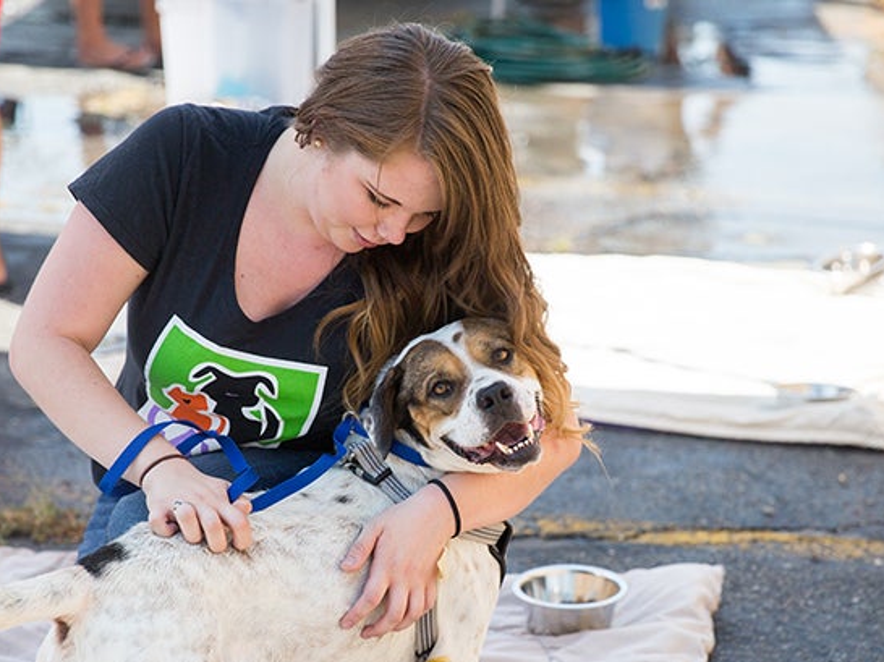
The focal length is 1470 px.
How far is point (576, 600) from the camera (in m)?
4.027
